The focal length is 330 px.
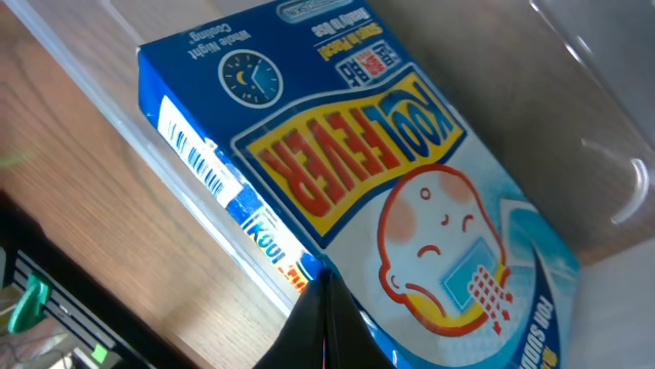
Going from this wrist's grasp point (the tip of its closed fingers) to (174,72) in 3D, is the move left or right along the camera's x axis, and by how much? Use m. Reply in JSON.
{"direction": "left", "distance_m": 0.042}

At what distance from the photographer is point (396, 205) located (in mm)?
111

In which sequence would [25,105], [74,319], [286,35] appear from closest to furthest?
[286,35] → [25,105] → [74,319]

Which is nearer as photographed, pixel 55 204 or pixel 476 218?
pixel 476 218

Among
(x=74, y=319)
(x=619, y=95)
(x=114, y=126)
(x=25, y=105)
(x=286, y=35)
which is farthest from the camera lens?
(x=74, y=319)

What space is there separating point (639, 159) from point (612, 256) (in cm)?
5.0

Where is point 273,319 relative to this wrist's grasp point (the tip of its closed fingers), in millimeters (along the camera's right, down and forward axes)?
(-38, 68, 156)

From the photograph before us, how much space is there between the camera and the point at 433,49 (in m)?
0.157

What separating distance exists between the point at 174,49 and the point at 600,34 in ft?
0.536

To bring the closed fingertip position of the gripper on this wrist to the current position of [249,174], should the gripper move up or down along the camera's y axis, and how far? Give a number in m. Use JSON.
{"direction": "up", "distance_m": 0.037}

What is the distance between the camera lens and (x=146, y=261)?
27.7cm

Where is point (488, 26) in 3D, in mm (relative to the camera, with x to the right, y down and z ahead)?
(73, -70, 147)

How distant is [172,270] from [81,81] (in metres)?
0.156

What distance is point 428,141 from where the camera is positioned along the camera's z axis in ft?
0.425

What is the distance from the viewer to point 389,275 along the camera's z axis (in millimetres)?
101

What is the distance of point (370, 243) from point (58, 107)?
10.78 inches

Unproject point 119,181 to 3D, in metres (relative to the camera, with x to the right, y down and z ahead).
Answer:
(-0.159, -0.001, 0.256)

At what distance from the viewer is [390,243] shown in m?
0.105

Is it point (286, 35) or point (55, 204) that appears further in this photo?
point (55, 204)

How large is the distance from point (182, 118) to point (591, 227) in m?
0.186

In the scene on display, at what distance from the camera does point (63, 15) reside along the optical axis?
221mm

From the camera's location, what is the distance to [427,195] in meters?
0.119

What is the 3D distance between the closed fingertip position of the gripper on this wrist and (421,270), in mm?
34

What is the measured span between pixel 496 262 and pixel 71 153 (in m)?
0.306

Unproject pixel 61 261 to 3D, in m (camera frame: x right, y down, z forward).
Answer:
(-0.251, 0.075, 0.314)

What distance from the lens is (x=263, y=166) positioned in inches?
3.67

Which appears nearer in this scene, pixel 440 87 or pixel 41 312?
pixel 440 87
